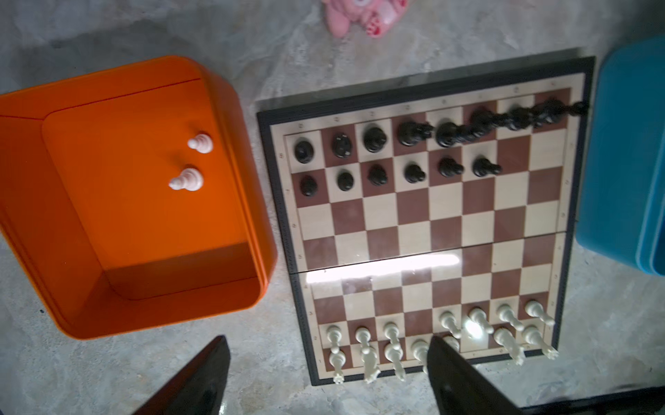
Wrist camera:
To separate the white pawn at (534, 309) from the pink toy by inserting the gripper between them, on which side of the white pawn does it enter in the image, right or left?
left
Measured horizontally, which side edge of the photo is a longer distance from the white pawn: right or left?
left
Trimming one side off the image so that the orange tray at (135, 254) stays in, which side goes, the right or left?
right
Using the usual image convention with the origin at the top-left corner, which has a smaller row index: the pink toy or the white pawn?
the pink toy
